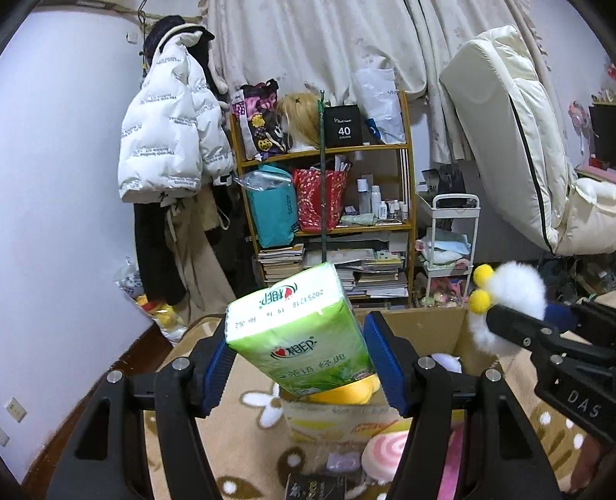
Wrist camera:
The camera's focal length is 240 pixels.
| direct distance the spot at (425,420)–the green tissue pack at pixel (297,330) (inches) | 2 |
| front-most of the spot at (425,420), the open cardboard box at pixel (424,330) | spot at (425,420) |
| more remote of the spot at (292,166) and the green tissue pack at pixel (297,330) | spot at (292,166) |
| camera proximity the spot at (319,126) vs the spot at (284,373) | spot at (284,373) |
